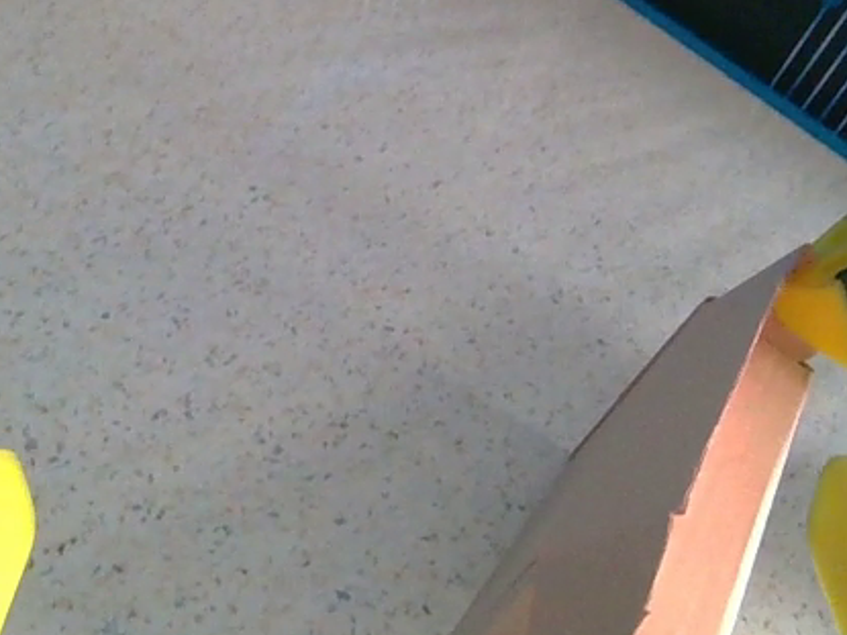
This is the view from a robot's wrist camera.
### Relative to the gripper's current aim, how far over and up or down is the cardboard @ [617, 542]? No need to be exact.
43mm to the right; 70mm down.

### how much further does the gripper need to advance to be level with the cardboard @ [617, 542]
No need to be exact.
53mm.

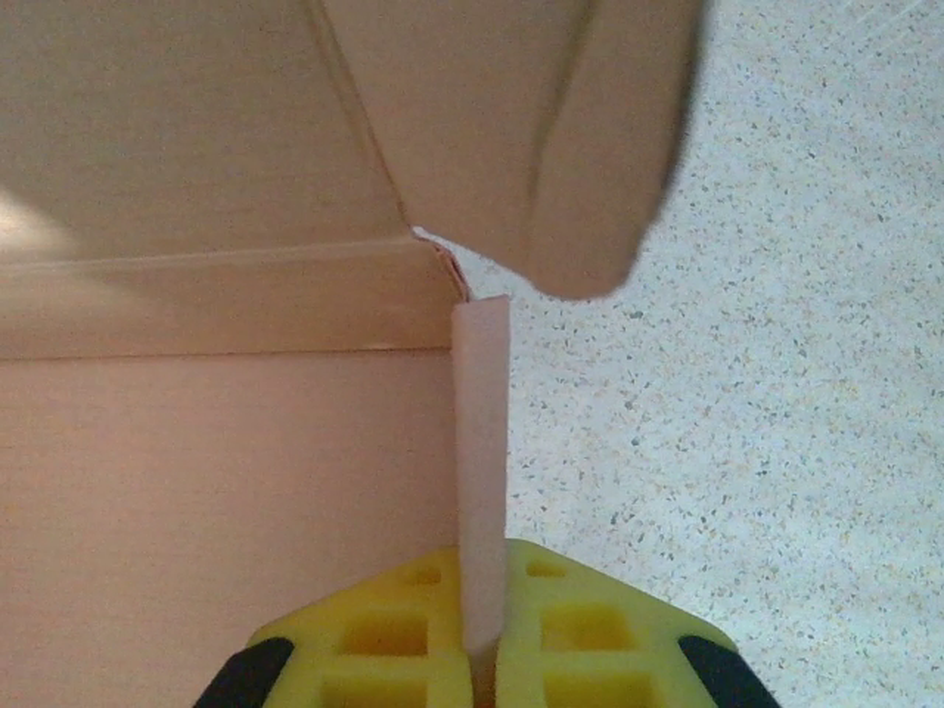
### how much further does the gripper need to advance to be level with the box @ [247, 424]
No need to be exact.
66mm.

